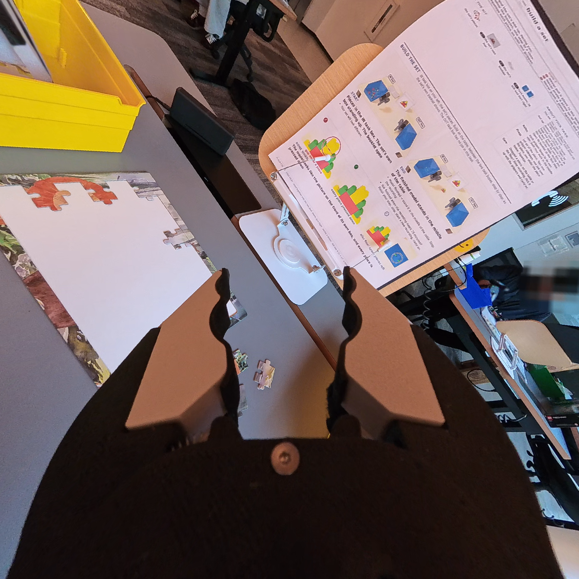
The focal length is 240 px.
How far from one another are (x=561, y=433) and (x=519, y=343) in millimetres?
680

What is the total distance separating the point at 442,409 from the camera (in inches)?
2.49

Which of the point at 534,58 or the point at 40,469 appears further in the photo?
the point at 534,58

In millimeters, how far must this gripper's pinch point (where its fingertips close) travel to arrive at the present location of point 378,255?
281

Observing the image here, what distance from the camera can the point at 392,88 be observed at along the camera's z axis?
34.2 centimetres

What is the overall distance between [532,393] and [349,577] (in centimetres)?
227.4

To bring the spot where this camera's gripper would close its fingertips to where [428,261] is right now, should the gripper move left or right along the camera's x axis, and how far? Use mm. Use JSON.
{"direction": "right", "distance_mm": 216}

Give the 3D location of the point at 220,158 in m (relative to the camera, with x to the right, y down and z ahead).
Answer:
(-0.160, -0.304, 0.563)

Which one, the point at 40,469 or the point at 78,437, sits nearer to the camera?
the point at 78,437

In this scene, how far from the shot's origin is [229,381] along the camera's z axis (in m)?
0.072

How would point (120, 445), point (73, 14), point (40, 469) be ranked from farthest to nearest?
1. point (73, 14)
2. point (40, 469)
3. point (120, 445)

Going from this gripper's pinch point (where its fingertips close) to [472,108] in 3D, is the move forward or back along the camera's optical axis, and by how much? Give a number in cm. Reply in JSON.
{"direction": "forward", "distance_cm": 17.1}

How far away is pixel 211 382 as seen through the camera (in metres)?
0.070

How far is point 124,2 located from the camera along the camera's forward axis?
1.781 meters

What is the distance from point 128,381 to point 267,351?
35.4cm

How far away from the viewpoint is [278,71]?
10.840 feet

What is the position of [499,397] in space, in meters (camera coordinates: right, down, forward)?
(2.382, 1.231, 2.759)

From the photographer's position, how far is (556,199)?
3.112m

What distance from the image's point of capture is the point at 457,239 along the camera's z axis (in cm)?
35.1

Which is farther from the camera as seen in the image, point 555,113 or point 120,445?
point 555,113

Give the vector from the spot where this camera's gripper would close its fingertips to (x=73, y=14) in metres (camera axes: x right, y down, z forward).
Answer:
(-0.312, -0.385, 0.199)

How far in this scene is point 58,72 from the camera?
1.288 feet

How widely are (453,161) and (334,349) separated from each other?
384 mm

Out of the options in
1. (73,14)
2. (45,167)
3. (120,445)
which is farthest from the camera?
(73,14)

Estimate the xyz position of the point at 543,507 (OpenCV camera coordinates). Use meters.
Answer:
(2.540, 2.183, 2.431)

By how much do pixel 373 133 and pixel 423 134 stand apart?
0.068 m

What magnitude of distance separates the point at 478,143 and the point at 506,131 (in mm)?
35
